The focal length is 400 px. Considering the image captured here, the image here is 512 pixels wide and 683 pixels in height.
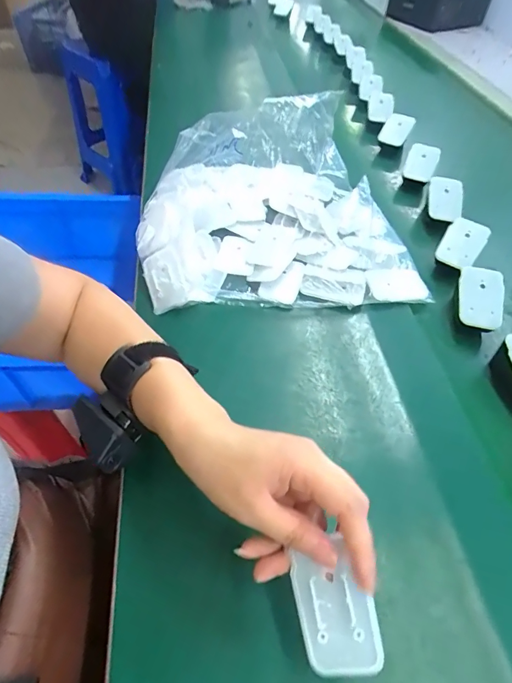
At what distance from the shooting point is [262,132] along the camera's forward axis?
50.1 cm

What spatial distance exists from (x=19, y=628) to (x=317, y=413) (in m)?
0.273

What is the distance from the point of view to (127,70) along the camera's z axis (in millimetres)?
1140

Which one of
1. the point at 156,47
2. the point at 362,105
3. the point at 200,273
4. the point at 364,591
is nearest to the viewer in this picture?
the point at 364,591

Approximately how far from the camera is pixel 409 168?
605 mm

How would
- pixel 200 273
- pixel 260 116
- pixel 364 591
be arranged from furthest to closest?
pixel 260 116, pixel 200 273, pixel 364 591

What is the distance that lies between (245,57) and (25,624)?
1129 mm

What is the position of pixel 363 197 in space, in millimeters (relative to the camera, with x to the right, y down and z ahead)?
(121, -161, 444)

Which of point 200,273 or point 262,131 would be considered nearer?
point 200,273

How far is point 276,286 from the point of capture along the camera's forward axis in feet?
1.439

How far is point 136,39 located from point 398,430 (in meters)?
1.282

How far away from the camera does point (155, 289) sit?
16.66 inches

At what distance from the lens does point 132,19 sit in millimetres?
1089

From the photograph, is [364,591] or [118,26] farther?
[118,26]

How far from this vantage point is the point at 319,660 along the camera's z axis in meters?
0.223

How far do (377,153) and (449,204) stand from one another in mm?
172

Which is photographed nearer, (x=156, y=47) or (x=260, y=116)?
(x=260, y=116)

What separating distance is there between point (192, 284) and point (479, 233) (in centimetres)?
32.6

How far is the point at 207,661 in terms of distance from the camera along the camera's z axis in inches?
9.79

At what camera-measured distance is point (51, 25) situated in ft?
6.177

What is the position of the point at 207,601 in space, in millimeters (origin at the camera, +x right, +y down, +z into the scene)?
(-33, 176, 269)

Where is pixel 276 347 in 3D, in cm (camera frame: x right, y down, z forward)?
(2.1, 0.6, 40.1)

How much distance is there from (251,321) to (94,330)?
15.9 centimetres
